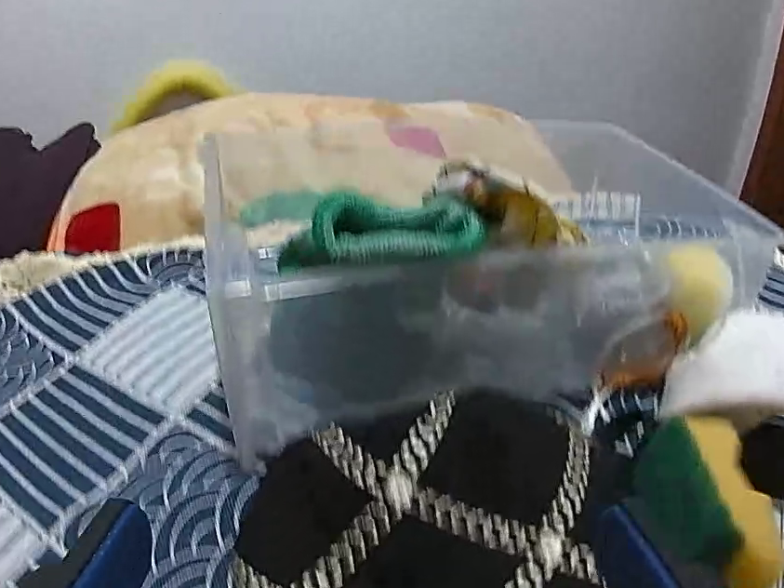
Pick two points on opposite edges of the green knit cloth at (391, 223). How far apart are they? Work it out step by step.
Actual span ≈ 5.8 cm
Edges: (301, 233), (478, 215)
Span in pixels = √((478 − 301)² + (233 − 215)²) = 178 px
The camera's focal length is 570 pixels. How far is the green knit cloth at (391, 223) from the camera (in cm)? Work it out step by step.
Distance = focal length × actual span ÷ span in pixels = 570 × 5.8 ÷ 178 = 18.6 cm
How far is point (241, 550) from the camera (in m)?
0.154
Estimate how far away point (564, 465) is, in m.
0.163
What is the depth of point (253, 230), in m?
0.319
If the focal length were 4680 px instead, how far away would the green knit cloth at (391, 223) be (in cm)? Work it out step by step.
Distance = focal length × actual span ÷ span in pixels = 4680 × 5.8 ÷ 178 = 152.5 cm
